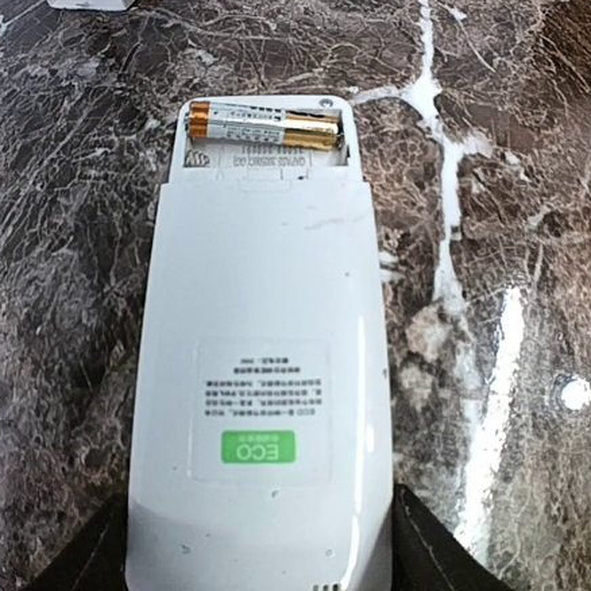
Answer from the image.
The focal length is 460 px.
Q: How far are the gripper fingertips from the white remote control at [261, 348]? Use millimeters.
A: 37 mm
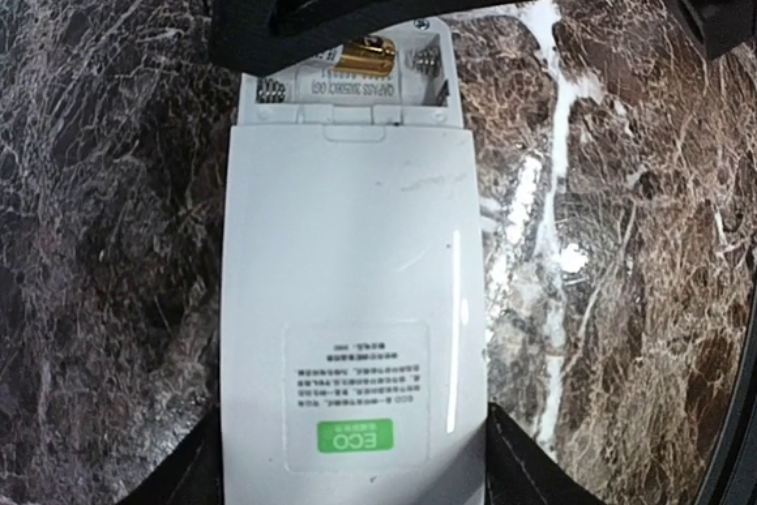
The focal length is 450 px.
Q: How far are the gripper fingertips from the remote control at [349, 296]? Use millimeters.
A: 34 mm
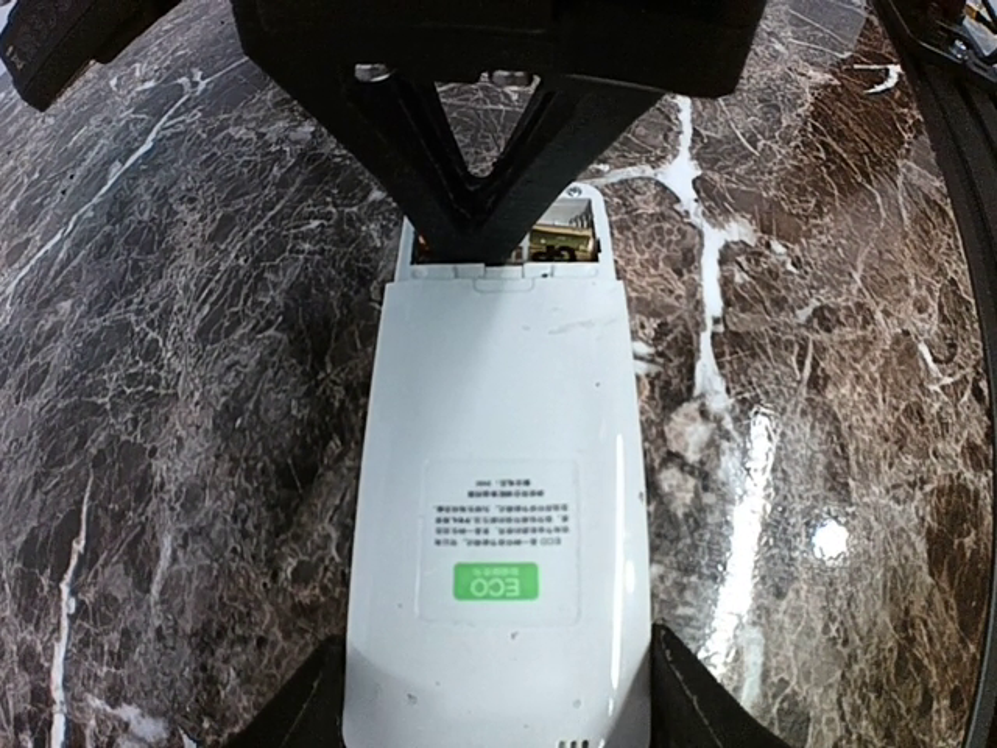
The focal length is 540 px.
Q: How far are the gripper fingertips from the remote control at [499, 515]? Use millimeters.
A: 29 mm
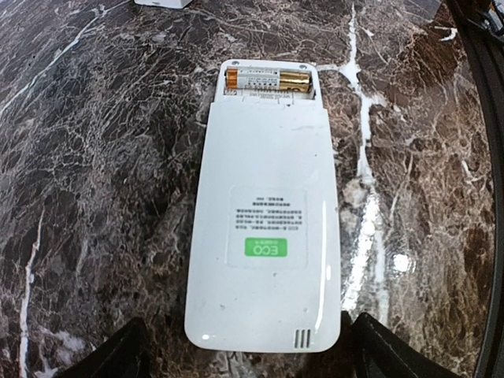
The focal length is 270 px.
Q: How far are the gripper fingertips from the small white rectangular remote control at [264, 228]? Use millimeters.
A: 41 mm
